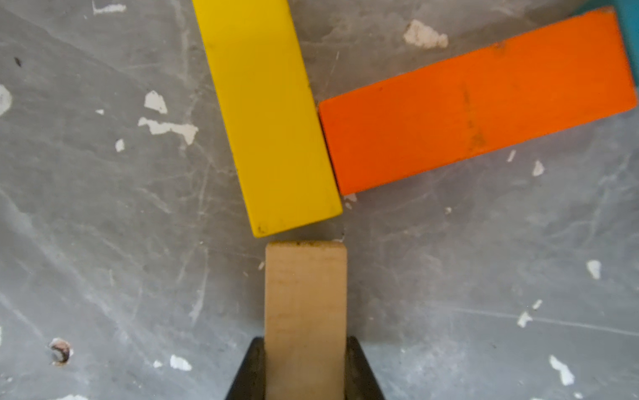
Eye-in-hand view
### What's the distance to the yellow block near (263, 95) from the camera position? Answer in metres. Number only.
0.09

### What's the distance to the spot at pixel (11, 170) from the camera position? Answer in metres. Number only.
0.10

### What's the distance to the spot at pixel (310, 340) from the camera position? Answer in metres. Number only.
0.08

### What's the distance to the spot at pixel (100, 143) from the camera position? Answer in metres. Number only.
0.10

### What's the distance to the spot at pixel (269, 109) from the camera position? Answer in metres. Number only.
0.09

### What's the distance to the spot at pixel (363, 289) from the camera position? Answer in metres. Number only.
0.10

